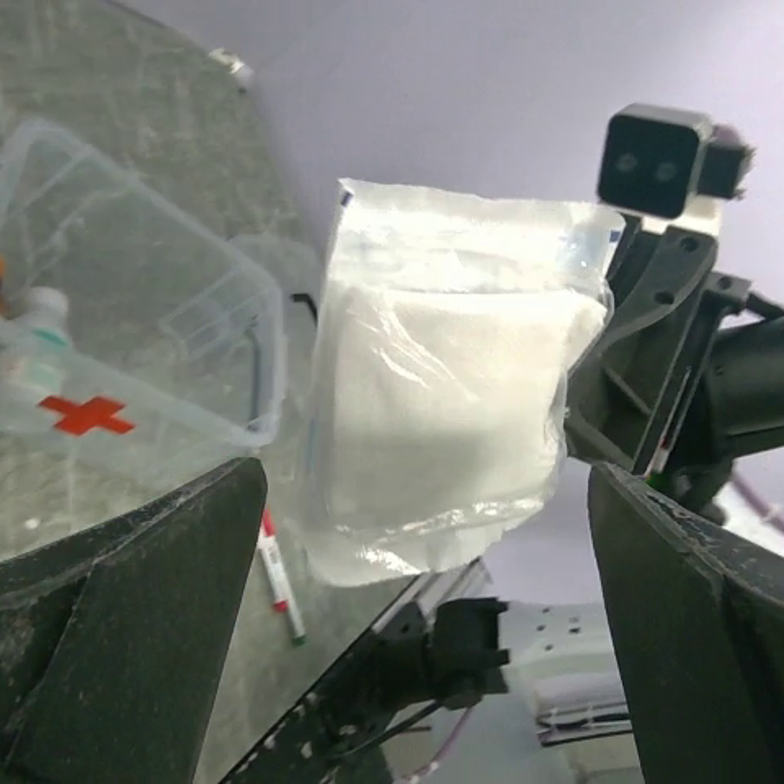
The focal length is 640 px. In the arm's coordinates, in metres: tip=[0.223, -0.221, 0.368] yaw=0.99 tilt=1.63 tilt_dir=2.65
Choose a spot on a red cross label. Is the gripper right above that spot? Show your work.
Red cross label: pixel (82, 417)
Going straight down, the gripper lands at: (330, 527)
Offset right in the picture ≈ 0.012 m (measured parallel to the ground, though from here the point appears left of the landing spot)
Offset up in the picture ≈ 0.188 m
Picture right, in the arm's axes = (cos(yaw), sin(yaw)) = (cos(0.99), sin(0.99)) = (0.549, 0.836)
Picture up, in the arm's axes = (-sin(yaw), cos(yaw)) = (-0.836, 0.549)
Move = offset right * picture right + offset up * picture up = 0.012 * (0.549, 0.836) + 0.188 * (-0.836, 0.549) = (-0.151, 0.113) m
Target = tip + move = (0.223, -0.221) + (-0.151, 0.113) = (0.072, -0.108) m
Length of the move = sqrt((-0.151)^2 + 0.113^2) = 0.189 m
Lined up (within 0.02 m)? 0.189 >= 0.02, so no
